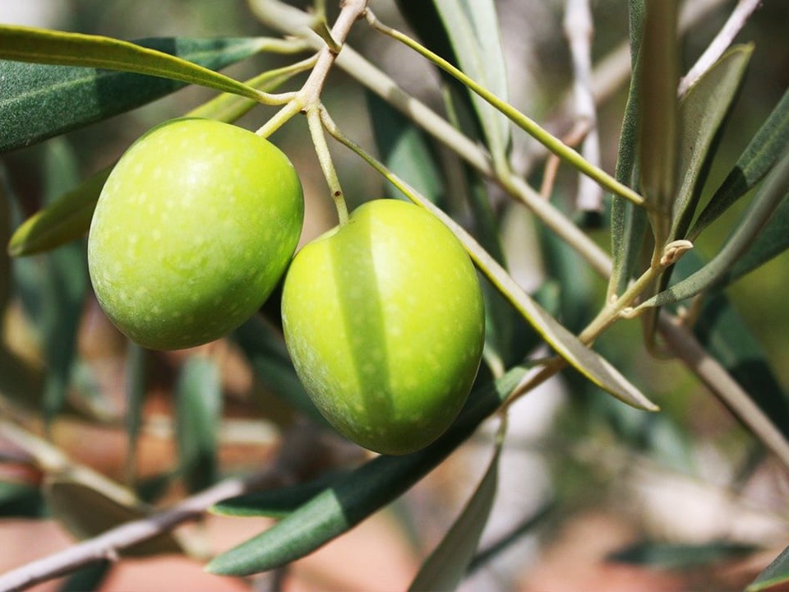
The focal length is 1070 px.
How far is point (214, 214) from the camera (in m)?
0.108
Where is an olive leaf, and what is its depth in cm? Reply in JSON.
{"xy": [24, 47], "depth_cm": 10.4}
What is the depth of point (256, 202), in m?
0.109
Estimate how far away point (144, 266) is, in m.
0.110
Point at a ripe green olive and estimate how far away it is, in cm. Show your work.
Location: (385, 326)
Edges: (376, 201), (395, 452)
Size in pixels = √((395 − 376)² + (452 − 201)²) = 252 px
Real size ≈ 2.6 cm
Depth = focal length × real size ÷ size in pixels = 1070 × 2.6 ÷ 252 = 11.0 cm
